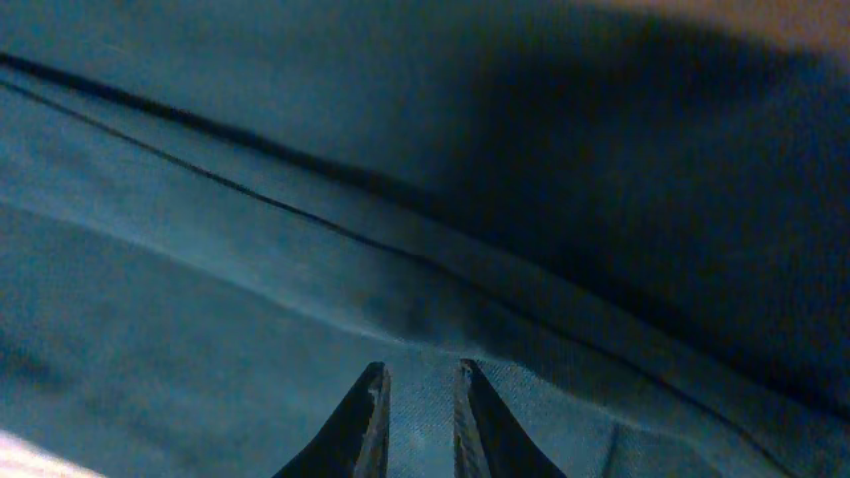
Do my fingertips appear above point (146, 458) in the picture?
Yes.
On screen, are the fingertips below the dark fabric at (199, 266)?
Yes.
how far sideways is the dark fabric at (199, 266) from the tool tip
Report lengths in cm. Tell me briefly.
Approximately 7 cm to the left.
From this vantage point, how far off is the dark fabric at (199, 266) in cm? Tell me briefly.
Around 14 cm.
